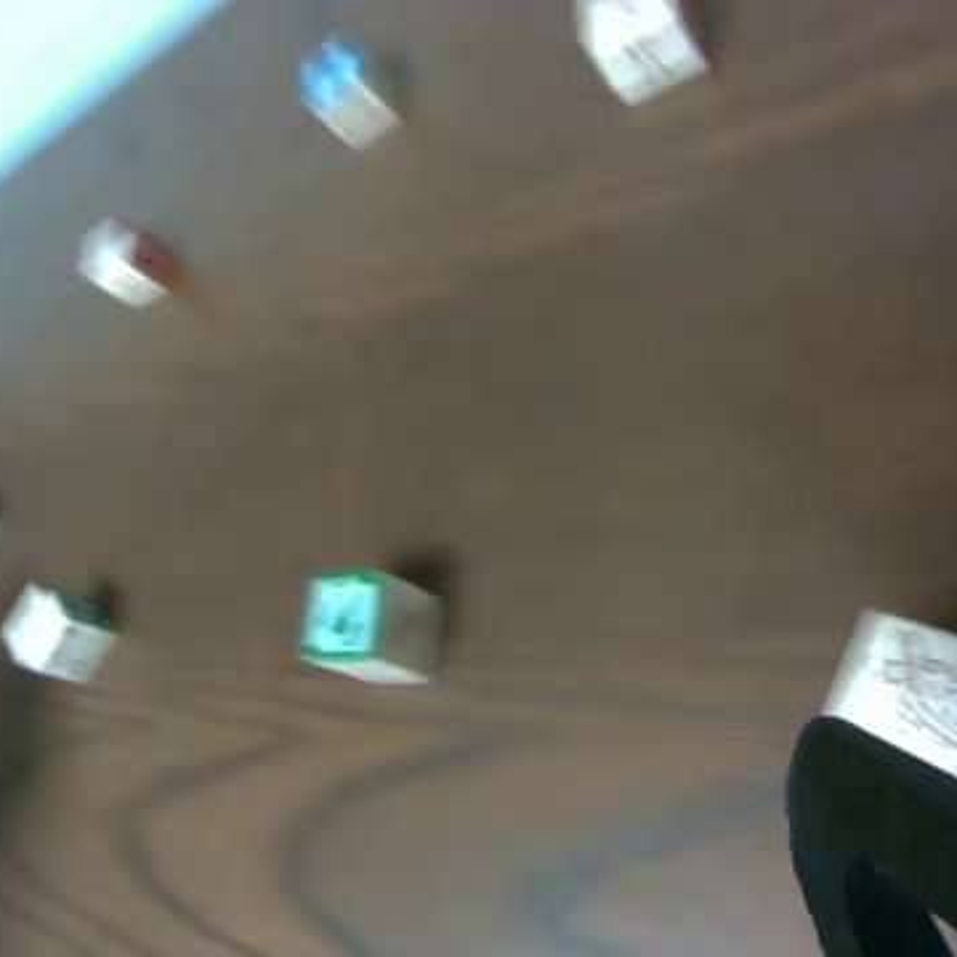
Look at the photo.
**how much do we shift the wrist sideways to center the fingers on the block at (634,49)
A rough figure will do.**
10 cm to the right

**How far is the block at (634,49) from me, looking through this camera? A rough figure will do.**
30 cm

**Which direction along the image's vertical axis must the gripper shift to point at the block at (634,49)?**
up

